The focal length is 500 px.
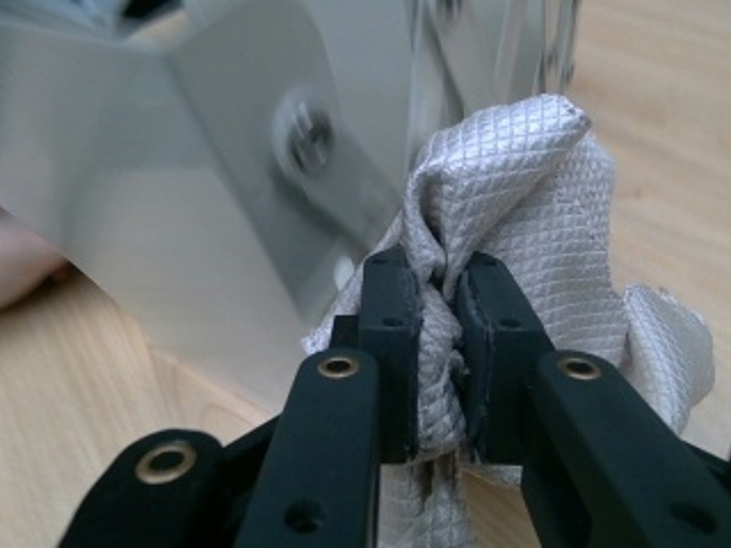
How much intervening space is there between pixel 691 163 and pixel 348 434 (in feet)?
0.884

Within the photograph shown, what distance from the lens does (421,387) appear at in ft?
0.278

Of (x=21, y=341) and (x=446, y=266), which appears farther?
(x=21, y=341)

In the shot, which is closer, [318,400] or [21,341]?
[318,400]

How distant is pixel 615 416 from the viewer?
60mm

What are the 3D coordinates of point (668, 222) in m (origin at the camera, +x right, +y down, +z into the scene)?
(0.146, -0.025, 0.231)

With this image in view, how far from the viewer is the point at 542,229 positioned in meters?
0.111

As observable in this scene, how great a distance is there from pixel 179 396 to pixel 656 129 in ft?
0.937

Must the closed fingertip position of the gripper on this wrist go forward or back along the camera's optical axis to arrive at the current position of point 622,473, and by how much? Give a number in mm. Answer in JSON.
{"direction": "back", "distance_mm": 61}

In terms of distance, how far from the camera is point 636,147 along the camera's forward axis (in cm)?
26.5

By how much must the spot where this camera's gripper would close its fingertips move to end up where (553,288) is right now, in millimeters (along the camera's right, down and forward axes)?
(30, -3, 2)

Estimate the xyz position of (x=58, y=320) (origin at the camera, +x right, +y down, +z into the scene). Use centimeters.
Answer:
(-16.1, 2.5, 26.8)

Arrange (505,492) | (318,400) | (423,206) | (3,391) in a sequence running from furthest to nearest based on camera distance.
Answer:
(3,391)
(505,492)
(423,206)
(318,400)

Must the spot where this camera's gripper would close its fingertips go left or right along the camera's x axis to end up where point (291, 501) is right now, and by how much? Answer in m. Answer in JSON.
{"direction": "left", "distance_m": 0.022}

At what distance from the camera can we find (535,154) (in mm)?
94

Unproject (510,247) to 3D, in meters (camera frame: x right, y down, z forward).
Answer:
(0.033, -0.006, 0.111)

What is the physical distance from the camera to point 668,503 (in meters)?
0.047

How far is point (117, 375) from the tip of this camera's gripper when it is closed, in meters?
0.187

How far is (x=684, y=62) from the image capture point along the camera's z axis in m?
0.301

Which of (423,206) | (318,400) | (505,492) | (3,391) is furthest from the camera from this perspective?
(3,391)

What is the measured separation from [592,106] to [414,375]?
0.897 ft

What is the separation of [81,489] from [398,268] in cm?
18.8

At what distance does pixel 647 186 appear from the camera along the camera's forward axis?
0.246 meters

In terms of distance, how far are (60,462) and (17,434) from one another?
0.031 metres

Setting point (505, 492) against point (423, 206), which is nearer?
point (423, 206)

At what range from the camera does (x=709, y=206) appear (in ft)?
0.759

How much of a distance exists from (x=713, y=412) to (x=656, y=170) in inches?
5.19
